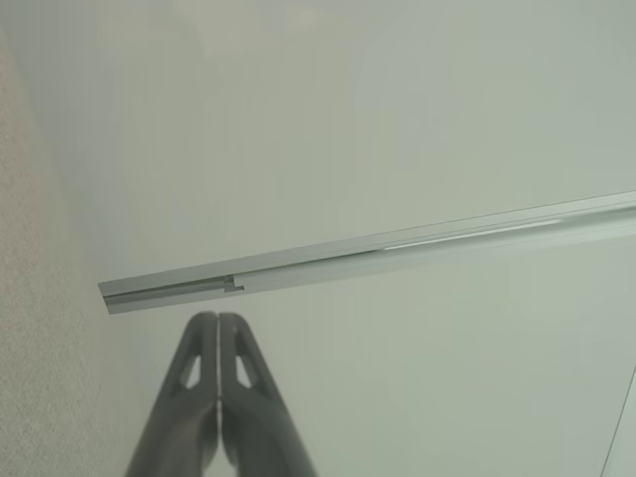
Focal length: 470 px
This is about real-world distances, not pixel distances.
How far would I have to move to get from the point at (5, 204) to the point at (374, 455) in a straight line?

The segment joining the point at (5, 204) and the point at (374, 455) has a length of 86.7 cm.

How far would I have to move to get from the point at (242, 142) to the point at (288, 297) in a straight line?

The segment joining the point at (242, 142) and the point at (288, 297) has a length of 26.6 cm.

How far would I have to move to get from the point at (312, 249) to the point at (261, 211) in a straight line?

The segment joining the point at (312, 249) and the point at (261, 211) has a length of 10.6 cm.

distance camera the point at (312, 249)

The distance from the camera to the point at (312, 249) is 76.1 cm.

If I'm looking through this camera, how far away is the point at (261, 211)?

The picture puts the point at (261, 211) at a depth of 71.6 cm.

